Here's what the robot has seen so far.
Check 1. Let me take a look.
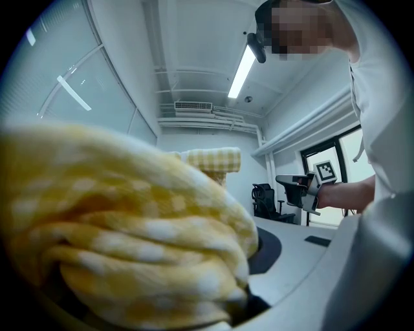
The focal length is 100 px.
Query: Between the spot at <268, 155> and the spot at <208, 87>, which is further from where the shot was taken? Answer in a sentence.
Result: The spot at <268, 155> is further away.
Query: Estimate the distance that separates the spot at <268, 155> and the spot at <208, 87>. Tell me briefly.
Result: Around 2.51 m, point to point.
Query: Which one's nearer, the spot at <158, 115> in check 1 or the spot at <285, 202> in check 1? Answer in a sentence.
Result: The spot at <285, 202> in check 1 is the nearer one.
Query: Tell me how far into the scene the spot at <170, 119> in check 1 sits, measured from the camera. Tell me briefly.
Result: Somewhere near 2.34 m.
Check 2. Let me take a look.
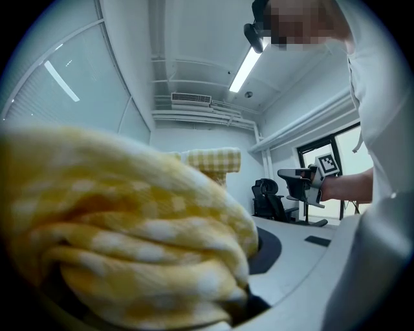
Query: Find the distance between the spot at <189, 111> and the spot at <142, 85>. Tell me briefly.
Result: Straight line: 1.19 m.
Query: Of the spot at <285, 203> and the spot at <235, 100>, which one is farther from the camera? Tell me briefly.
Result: Farther: the spot at <235, 100>
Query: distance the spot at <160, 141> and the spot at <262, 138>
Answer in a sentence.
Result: The distance is about 2.83 m.
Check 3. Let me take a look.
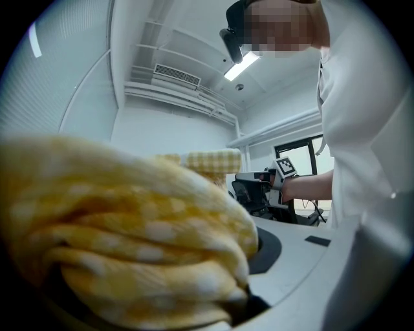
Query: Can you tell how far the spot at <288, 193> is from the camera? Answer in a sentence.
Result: I'd estimate 0.23 m.
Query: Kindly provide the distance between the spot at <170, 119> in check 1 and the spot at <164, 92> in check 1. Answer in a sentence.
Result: I'd say 0.86 m.
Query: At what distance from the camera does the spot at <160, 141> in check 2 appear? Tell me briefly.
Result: Approximately 2.44 m.
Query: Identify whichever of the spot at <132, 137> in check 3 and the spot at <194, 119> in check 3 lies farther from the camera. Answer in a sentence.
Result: The spot at <194, 119> in check 3 is the farther one.
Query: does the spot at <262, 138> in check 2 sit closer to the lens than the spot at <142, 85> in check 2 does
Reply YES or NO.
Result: NO
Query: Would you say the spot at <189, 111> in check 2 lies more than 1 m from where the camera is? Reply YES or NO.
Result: YES
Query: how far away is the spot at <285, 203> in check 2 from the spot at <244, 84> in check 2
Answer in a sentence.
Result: I'd say 3.27 m.
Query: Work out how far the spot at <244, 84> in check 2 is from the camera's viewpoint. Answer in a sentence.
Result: I'd say 2.01 m.
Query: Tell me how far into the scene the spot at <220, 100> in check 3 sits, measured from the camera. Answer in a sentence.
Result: I'd say 2.47 m.
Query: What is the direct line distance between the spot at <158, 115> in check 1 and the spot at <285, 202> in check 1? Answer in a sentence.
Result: I'd say 4.06 m.
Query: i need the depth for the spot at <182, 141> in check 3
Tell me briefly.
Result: 2.23 m or so.
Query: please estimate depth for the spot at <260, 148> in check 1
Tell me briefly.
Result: Close to 2.45 m.
